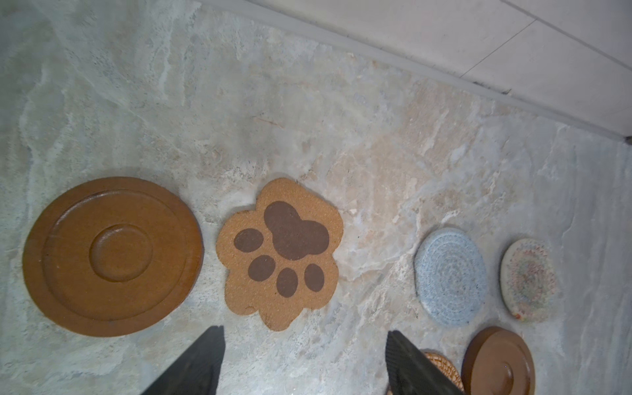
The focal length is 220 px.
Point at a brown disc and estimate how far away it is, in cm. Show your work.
Location: (113, 254)
Edge pixels: (77, 186), (147, 326)
Size in the image = √((147 - 77)² + (326 - 186)²) = 157 px
Real size ≈ 10.8 cm
Depth = focal length × real size / size in the image = 220 × 10.8 / 157 = 15.1 cm
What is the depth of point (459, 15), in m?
0.255
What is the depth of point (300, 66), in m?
0.230
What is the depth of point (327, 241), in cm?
21.6
